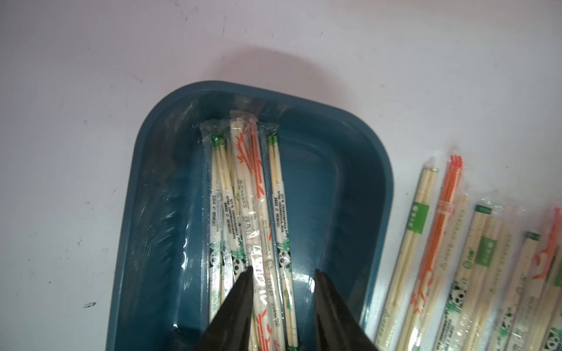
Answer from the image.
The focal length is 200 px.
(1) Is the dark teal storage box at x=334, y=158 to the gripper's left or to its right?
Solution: Right, no doubt.
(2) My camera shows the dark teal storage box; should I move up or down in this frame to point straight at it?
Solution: Up in the wrist-cam view.
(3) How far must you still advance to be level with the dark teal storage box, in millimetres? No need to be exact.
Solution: About 106 mm.
